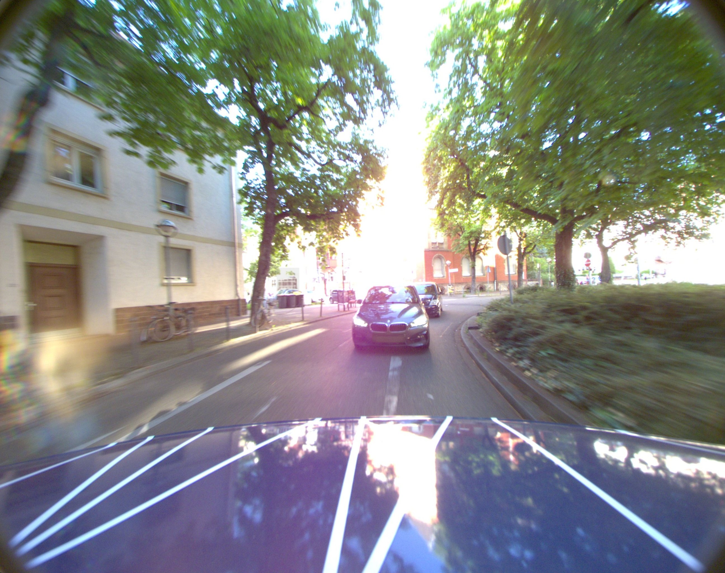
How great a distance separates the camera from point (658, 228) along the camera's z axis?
13568 mm

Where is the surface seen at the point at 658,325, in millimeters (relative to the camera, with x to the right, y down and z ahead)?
(5146, 629, 4442)

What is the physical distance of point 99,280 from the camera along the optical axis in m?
8.56

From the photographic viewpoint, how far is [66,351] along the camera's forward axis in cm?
730

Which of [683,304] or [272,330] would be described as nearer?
[683,304]

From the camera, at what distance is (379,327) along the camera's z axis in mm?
5427

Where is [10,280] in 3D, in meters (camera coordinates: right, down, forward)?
(-9.28, -0.23, 6.68)

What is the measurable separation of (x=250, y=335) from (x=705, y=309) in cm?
1068

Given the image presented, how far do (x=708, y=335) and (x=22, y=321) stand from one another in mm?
14751

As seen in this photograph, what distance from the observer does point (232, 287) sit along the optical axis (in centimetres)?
1338

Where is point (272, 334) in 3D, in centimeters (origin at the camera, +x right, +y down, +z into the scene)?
(-329, 162, 913)

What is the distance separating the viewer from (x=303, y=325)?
10.8 meters

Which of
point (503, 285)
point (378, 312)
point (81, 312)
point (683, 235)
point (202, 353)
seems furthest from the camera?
point (503, 285)

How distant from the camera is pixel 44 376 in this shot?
5.15 m

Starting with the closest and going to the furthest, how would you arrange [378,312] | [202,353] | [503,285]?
[378,312], [202,353], [503,285]

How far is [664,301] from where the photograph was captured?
4.82 meters

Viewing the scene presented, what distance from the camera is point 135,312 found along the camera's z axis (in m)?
9.41

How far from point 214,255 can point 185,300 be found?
2.58 m

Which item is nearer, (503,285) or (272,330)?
(272,330)

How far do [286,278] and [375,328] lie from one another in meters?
47.0

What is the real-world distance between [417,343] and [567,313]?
2.94 m

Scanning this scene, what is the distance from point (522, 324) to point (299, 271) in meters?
44.3
